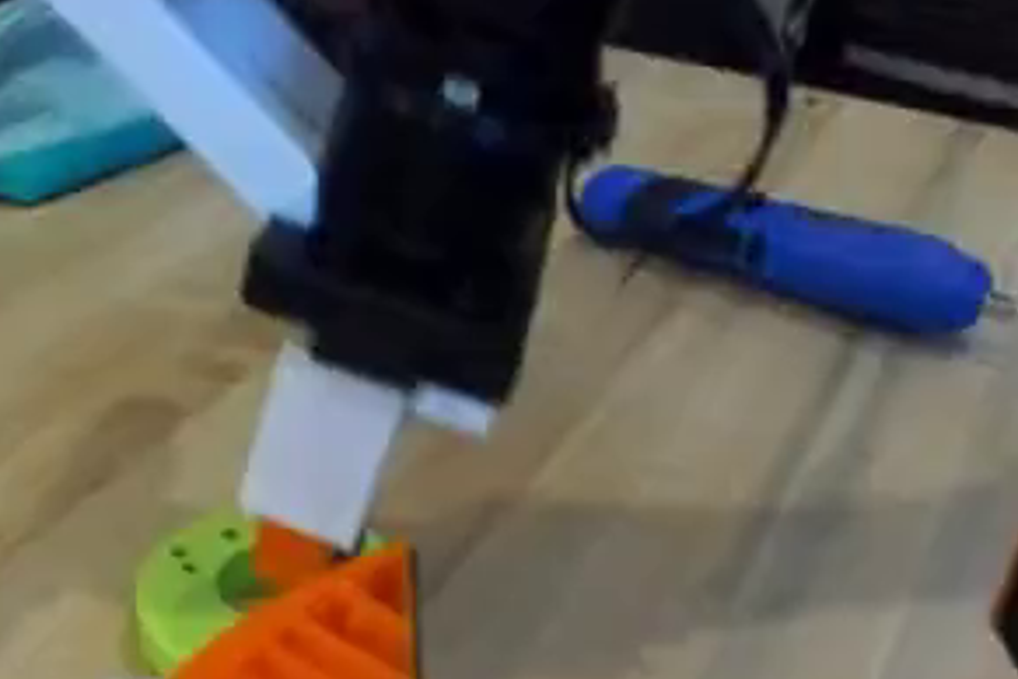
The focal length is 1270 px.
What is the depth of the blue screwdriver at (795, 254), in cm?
59.2
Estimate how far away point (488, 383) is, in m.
0.287
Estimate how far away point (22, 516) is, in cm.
46.6
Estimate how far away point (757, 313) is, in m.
0.624
